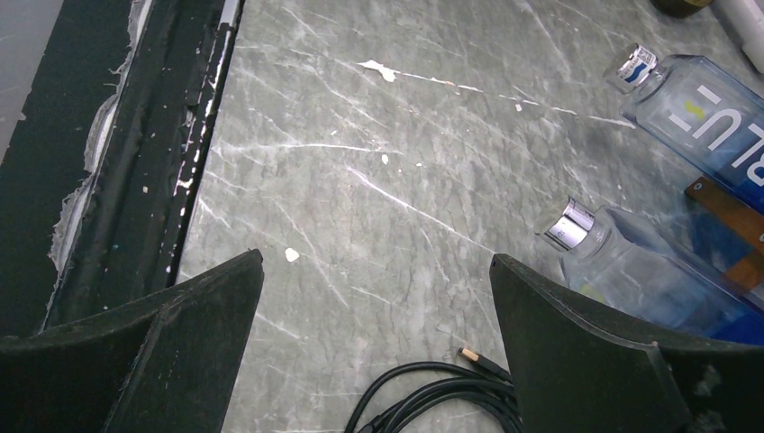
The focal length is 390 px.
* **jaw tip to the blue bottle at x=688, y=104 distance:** 0.286 m
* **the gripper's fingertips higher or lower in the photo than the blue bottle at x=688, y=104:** lower
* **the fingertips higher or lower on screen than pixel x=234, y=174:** lower
